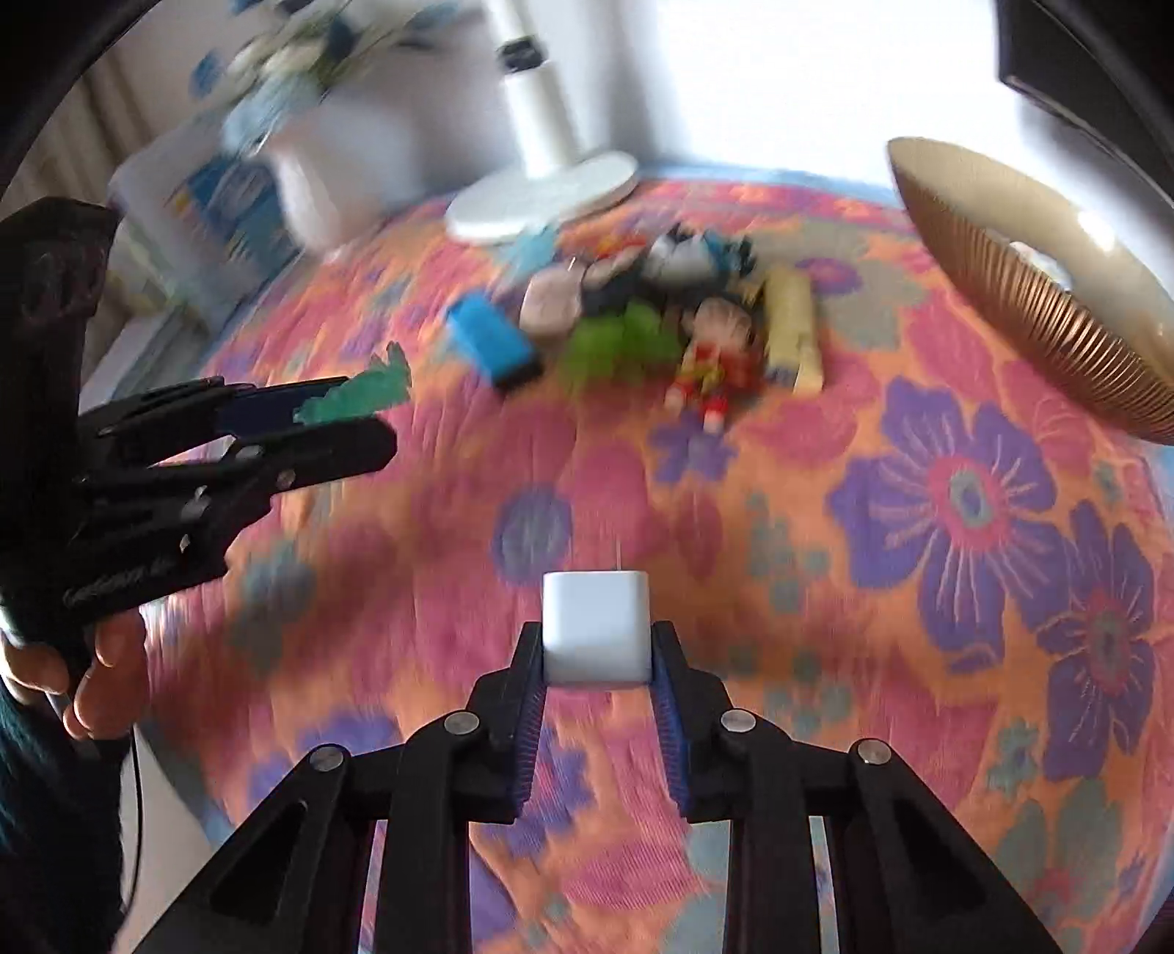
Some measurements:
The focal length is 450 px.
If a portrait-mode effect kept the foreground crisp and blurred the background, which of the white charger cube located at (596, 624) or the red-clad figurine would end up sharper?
the white charger cube
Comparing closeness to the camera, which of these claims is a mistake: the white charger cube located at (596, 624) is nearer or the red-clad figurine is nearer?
the red-clad figurine is nearer
